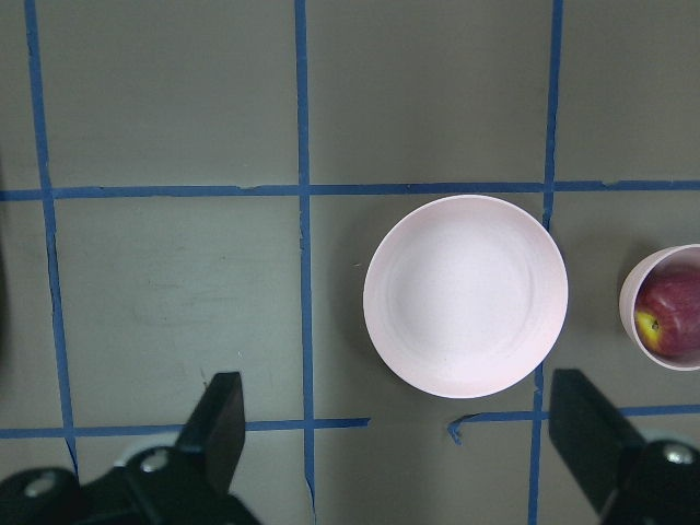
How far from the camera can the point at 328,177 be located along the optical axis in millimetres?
486

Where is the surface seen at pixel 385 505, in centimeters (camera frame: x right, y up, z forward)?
(2.8, -26.0, 54.1)

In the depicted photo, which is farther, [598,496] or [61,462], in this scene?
[61,462]

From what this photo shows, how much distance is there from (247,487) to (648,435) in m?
0.43

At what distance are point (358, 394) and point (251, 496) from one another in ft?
0.51

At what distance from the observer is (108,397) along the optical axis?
504mm

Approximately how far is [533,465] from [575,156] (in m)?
0.32

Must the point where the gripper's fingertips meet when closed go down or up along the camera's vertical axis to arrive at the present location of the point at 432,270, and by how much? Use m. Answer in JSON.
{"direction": "up", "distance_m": 0.029}

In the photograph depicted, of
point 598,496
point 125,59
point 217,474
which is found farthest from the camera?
point 125,59

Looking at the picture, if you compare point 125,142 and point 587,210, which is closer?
point 125,142

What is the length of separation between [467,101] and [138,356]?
0.40 m

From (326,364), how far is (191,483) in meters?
0.43

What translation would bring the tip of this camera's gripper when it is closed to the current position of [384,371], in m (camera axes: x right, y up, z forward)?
(0.014, -0.074, 0.359)

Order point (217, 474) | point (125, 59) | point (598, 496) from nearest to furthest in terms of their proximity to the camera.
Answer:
point (598, 496) < point (217, 474) < point (125, 59)

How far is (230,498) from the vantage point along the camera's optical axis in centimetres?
8.2

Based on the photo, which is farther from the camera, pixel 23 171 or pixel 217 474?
pixel 23 171

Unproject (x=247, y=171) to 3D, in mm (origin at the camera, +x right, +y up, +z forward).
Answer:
(-104, 84, 481)

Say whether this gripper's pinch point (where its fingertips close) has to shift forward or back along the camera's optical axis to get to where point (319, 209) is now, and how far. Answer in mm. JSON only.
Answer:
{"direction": "forward", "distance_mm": 331}

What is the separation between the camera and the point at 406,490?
54.0 centimetres

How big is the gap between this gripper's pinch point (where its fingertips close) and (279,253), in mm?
349

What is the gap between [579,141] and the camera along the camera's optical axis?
497mm

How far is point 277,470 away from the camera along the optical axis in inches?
20.75

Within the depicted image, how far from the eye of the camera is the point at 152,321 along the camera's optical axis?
0.50m

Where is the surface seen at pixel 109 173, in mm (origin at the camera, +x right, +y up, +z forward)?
(-231, 81, 473)

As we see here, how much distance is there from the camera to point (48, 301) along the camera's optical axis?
1.596ft

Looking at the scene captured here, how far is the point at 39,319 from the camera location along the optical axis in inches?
19.23

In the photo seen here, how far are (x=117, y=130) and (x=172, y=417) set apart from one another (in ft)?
0.92
